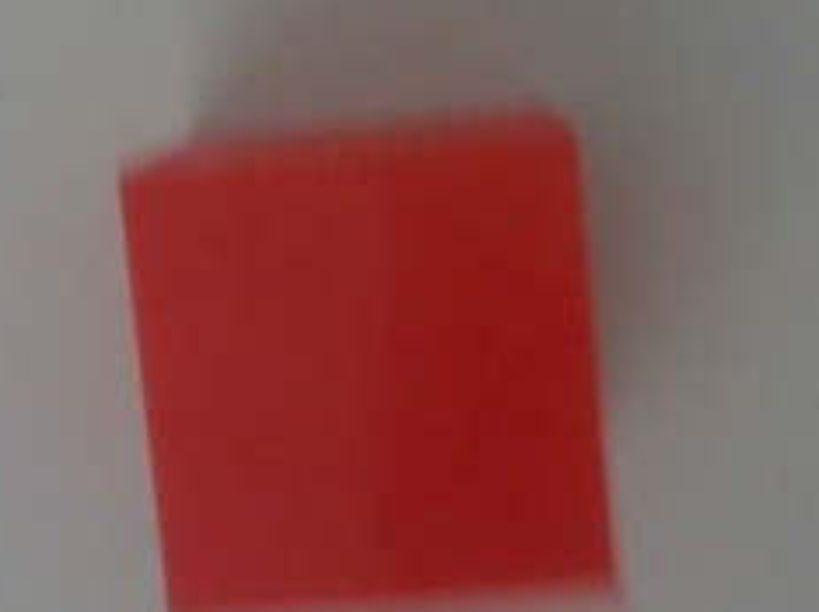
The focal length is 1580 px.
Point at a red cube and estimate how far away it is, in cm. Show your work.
Position in the image: (362, 264)
Opposite edges: (346, 136), (387, 599)
Size in pixels = sqrt((387 - 346)^2 + (599 - 136)^2) = 465 px
Real size ≈ 4.9 cm
Depth = focal length * real size / size in pixels = 1580 * 4.9 / 465 = 16.6 cm
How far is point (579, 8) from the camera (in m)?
0.216
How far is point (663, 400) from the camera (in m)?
0.219
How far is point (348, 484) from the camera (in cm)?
16.8
